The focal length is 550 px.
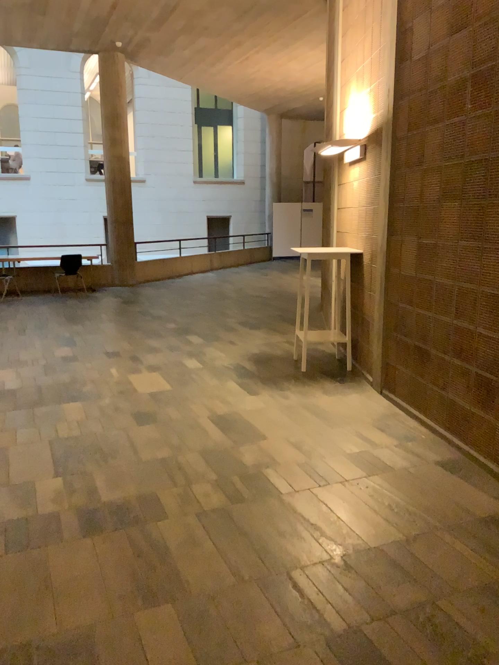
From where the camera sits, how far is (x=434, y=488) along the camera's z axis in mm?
3084

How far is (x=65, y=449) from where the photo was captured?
11.8 feet

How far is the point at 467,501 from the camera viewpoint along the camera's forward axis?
294 centimetres

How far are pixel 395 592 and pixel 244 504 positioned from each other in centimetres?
94

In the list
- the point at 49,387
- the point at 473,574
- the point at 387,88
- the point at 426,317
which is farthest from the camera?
the point at 49,387

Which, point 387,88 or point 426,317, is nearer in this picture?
point 426,317

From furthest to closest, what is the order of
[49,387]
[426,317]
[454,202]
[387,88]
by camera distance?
1. [49,387]
2. [387,88]
3. [426,317]
4. [454,202]

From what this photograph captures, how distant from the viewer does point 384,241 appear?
4.54 meters

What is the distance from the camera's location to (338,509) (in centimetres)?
288

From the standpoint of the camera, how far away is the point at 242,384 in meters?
4.95

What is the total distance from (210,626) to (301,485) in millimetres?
1177

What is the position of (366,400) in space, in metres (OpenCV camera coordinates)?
(0.96, 0.58, 4.59)

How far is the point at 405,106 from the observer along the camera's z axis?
159 inches

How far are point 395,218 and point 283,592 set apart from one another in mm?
3024

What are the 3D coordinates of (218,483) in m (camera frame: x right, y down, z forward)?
(-0.18, 0.87, 3.16)

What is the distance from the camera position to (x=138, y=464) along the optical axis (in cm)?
338

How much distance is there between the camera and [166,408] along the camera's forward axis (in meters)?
4.38

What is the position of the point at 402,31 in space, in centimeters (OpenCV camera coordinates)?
(111, -218, 404)

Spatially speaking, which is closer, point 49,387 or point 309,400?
point 309,400

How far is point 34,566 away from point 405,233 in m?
3.26

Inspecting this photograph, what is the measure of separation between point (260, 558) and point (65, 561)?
0.86 m

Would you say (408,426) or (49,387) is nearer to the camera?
(408,426)

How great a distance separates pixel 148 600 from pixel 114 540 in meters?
0.47
